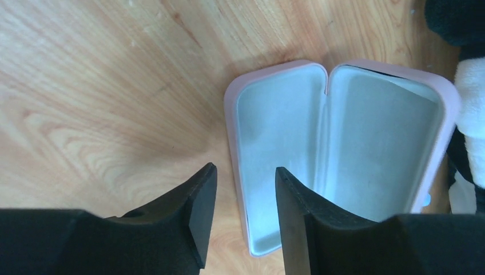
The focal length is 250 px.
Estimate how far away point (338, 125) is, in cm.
16.6
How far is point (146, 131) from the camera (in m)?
0.14
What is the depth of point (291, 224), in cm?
10.1
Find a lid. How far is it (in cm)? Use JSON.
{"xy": [356, 132], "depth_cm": 15.5}
